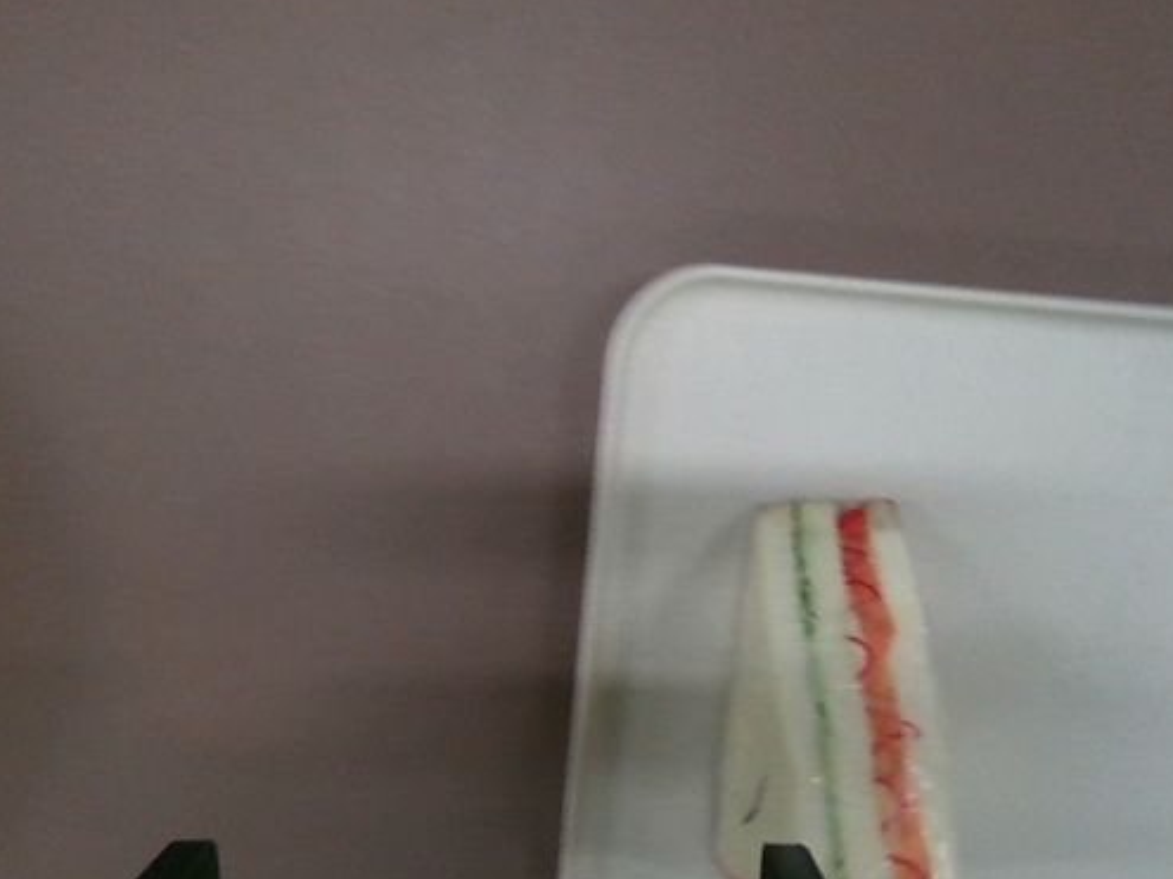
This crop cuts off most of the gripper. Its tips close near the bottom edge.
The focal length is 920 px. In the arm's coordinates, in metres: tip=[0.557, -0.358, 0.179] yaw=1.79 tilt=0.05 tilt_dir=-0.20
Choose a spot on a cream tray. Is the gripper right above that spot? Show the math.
Cream tray: pixel (1129, 574)
Spot straight below the gripper: (539, 601)
Offset right in the picture ≈ 0.214 m
Offset up in the picture ≈ 0.009 m
Picture right, in the arm's axes = (cos(yaw), sin(yaw)) = (cos(1.79), sin(1.79)) = (-0.217, 0.976)
Picture up, in the arm's axes = (-sin(yaw), cos(yaw)) = (-0.976, -0.217)
Move = offset right × picture right + offset up × picture up = 0.214 × (-0.217, 0.976) + 0.009 × (-0.976, -0.217) = (-0.055, 0.207) m
New position = tip + move = (0.557, -0.358) + (-0.055, 0.207) = (0.502, -0.151) m
Distance to move = √((-0.055)² + 0.207²) = 0.214 m
Lined up (within 0.02 m)? 0.214 ≥ 0.02, so no
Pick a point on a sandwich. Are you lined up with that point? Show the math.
Sandwich: pixel (844, 702)
Spot straight below the gripper: (539, 601)
Offset right in the picture ≈ 0.096 m
Offset up in the picture ≈ -0.016 m
Picture right, in the arm's axes = (cos(yaw), sin(yaw)) = (cos(1.79), sin(1.79)) = (-0.217, 0.976)
Picture up, in the arm's axes = (-sin(yaw), cos(yaw)) = (-0.976, -0.217)
Move = offset right × picture right + offset up × picture up = 0.096 × (-0.217, 0.976) + (-0.016) × (-0.976, -0.217) = (-0.005, 0.097) m
New position = tip + move = (0.557, -0.358) + (-0.005, 0.097) = (0.552, -0.261) m
Distance to move = √((-0.005)² + 0.097²) = 0.097 m
Lined up (within 0.02 m)? 0.097 ≥ 0.02, so no
